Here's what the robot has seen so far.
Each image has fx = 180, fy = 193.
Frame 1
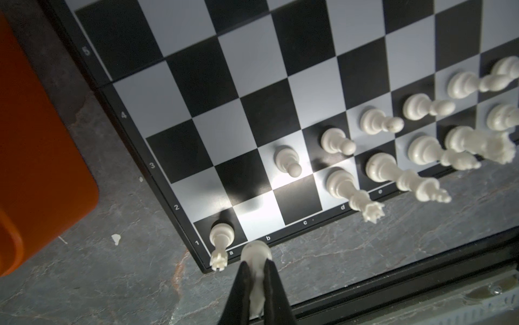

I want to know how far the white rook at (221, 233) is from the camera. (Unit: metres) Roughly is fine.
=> I'd estimate 0.13 m.
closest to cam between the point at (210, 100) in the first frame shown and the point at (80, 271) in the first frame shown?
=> The point at (210, 100) in the first frame shown is closest.
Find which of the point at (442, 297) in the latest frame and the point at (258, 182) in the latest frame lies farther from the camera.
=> Farther: the point at (442, 297) in the latest frame
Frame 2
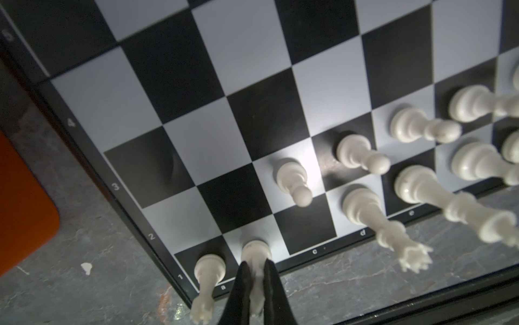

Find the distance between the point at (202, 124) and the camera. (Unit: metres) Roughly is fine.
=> 0.08 m or so.
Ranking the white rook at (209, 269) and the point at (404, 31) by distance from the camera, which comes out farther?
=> It's the white rook at (209, 269).
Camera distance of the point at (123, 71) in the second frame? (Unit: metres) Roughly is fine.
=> 0.08 m, roughly.
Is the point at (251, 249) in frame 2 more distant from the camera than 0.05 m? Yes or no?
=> Yes
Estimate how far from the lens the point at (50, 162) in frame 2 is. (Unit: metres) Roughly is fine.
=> Roughly 0.10 m.
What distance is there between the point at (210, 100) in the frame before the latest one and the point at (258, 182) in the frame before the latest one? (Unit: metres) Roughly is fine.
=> About 0.06 m.
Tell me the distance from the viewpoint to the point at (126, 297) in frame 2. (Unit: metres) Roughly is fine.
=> 0.14 m, roughly.
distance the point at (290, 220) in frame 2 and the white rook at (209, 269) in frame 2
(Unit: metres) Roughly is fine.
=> Best guess: 0.05 m.
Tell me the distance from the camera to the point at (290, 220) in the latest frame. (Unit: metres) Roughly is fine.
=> I'd say 0.10 m.
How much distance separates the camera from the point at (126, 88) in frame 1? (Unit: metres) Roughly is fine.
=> Its depth is about 0.10 m.
